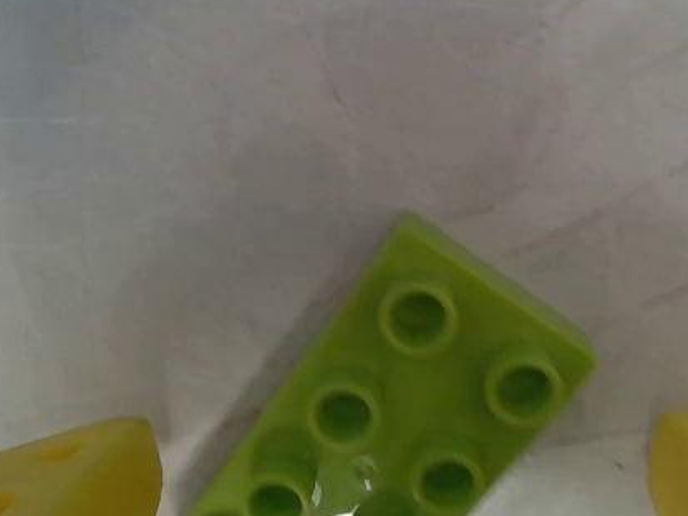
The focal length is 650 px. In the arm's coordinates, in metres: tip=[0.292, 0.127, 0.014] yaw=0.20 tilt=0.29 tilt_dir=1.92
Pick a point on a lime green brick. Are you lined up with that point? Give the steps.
Lime green brick: at (383, 442)
Where the gripper would land: (402, 448)
Gap right in the image ≈ -0.002 m
Gap up in the image ≈ 0.005 m
Image right, in the arm's axes = (cos(yaw), sin(yaw)) = (cos(0.20), sin(0.20)) = (0.980, 0.199)
Image up, in the arm's axes = (-sin(yaw), cos(yaw)) = (-0.199, 0.980)
Move = gap right × image right + gap up × image up = -0.002 × (0.980, 0.199) + 0.005 × (-0.199, 0.980) = (-0.003, 0.005) m
Goal = tip + move = (0.292, 0.127) + (-0.003, 0.005) = (0.289, 0.132) m
Distance to move = √((-0.003)² + 0.005²) = 0.006 m
Lined up (within 0.02 m)? 0.006 < 0.02, so yes
